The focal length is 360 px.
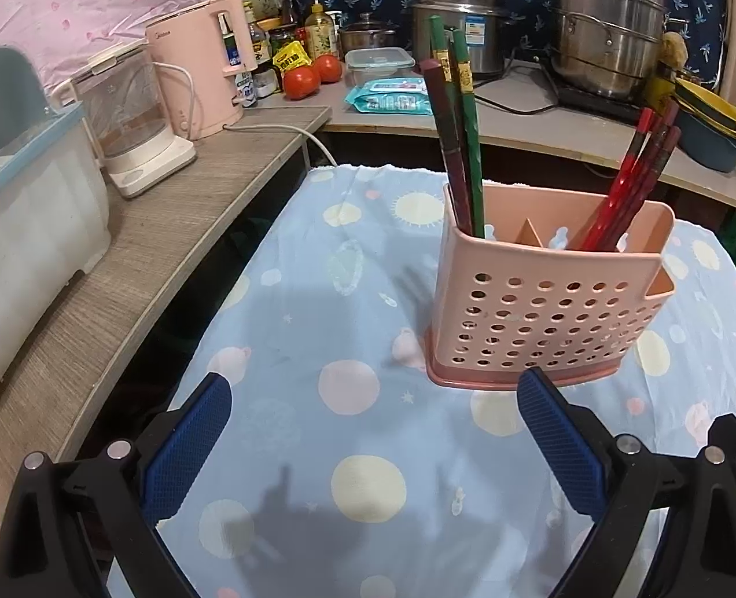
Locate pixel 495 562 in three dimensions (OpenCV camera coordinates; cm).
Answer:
(8.7, 18.6, 18.6)

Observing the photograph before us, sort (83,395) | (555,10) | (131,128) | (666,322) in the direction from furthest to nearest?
(555,10)
(131,128)
(666,322)
(83,395)

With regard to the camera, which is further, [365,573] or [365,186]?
[365,186]

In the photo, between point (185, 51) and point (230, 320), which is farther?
point (185, 51)

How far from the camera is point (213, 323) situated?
33.4 cm

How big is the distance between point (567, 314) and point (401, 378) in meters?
0.140

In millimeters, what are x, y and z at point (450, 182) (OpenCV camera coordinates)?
(36, -50, 147)

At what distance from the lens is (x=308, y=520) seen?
216 mm

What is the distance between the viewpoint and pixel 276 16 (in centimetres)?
85.2

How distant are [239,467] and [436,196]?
37.5 cm

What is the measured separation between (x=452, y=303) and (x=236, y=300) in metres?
0.228

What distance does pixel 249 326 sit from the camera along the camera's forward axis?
324 millimetres

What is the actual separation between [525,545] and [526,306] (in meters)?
0.173

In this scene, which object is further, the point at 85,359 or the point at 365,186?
the point at 365,186

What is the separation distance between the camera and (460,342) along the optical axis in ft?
0.784

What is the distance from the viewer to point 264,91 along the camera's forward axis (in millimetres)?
720

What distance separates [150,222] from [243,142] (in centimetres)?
21.0

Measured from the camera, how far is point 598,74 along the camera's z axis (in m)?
0.529

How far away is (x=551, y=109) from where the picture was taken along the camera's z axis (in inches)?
23.53

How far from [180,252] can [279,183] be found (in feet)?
0.735

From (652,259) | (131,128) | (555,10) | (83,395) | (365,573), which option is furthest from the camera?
(555,10)

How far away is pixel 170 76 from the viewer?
44.3cm

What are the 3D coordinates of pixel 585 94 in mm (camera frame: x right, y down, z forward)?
(473, -431, 569)
